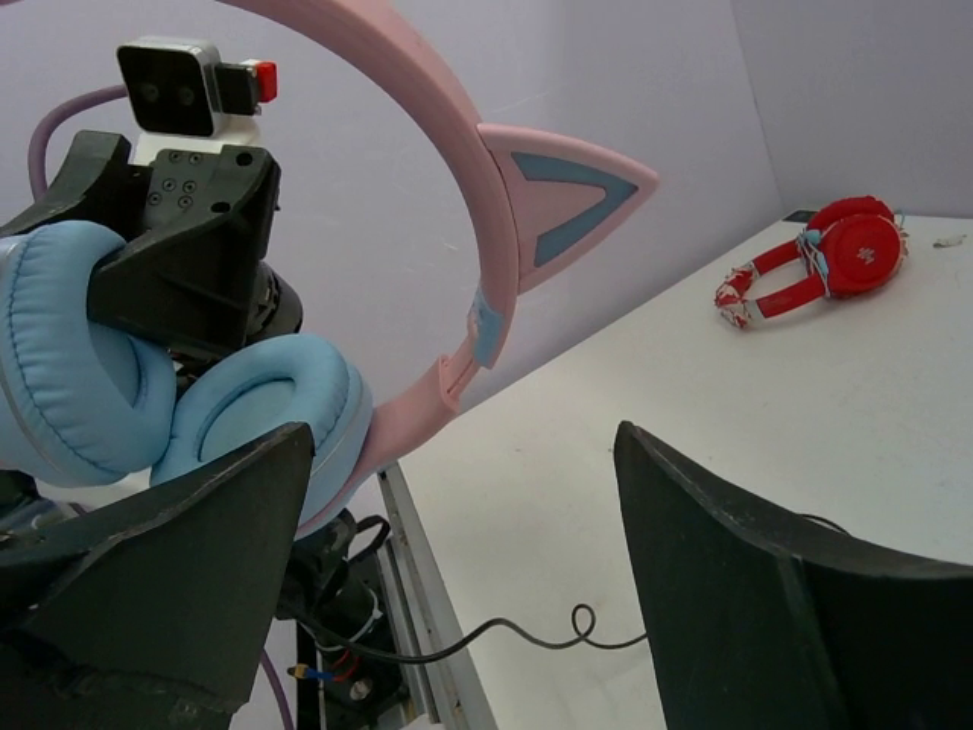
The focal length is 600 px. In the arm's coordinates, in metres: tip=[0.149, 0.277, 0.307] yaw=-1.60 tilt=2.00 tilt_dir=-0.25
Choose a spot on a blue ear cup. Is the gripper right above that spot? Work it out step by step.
Blue ear cup: pixel (88, 391)
Spot straight below the gripper: below the picture
Gap right in the picture ≈ -0.111 m
Gap up in the picture ≈ 0.040 m
Picture right, in the arm's axes = (cos(yaw), sin(yaw)) = (cos(-1.60), sin(-1.60)) = (-0.029, -1.000)
Picture up, in the arm's axes = (-sin(yaw), cos(yaw)) = (1.000, -0.029)
Move = gap right · picture right + gap up · picture up = -0.111 · (-0.029, -1.000) + 0.040 · (1.000, -0.029) = (0.043, 0.110) m
Goal = tip + move = (0.149, 0.277) + (0.043, 0.110) = (0.192, 0.387) m
Length of the move = √(0.043² + 0.110²) = 0.118 m
Lined up (within 0.02 m)? 0.118 ≥ 0.02, so no
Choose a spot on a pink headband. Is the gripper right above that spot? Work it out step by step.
Pink headband: pixel (545, 196)
Spot straight below the gripper: below the picture
Gap right in the picture ≈ 0.044 m
Gap up in the picture ≈ 0.040 m
Picture right, in the arm's axes = (cos(yaw), sin(yaw)) = (cos(-1.60), sin(-1.60)) = (-0.029, -1.000)
Picture up, in the arm's axes = (-sin(yaw), cos(yaw)) = (1.000, -0.029)
Move = gap right · picture right + gap up · picture up = 0.044 · (-0.029, -1.000) + 0.040 · (1.000, -0.029) = (0.039, -0.045) m
Goal = tip + move = (0.149, 0.277) + (0.039, -0.045) = (0.188, 0.232) m
Length of the move = √(0.039² + (-0.045)²) = 0.060 m
Lined up (within 0.02 m)? 0.060 ≥ 0.02, so no
